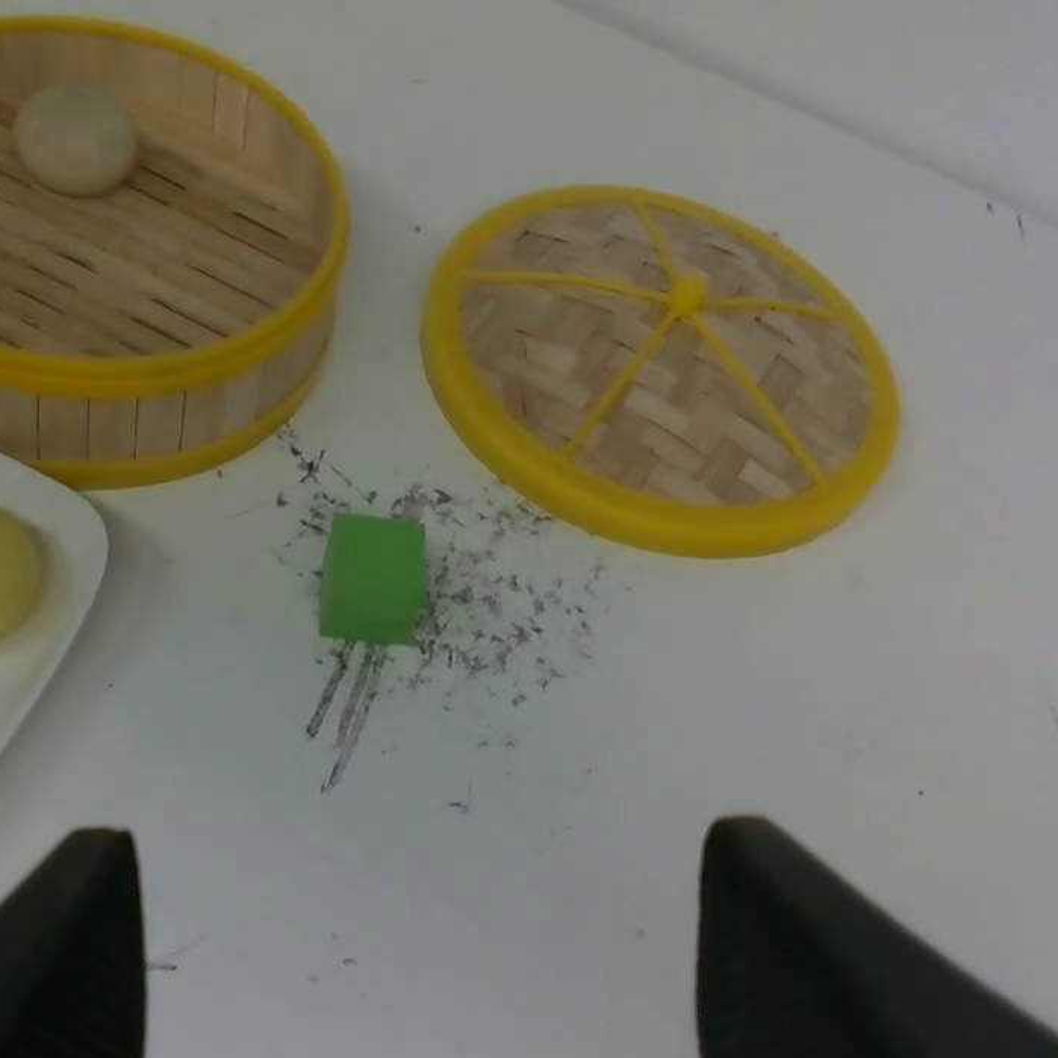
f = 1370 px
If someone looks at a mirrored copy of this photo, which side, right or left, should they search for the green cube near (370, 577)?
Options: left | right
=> right
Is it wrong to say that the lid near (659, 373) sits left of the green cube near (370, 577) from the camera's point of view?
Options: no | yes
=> yes
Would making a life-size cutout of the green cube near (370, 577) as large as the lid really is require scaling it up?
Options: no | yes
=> yes
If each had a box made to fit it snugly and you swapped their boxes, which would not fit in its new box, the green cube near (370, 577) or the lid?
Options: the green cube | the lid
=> the lid
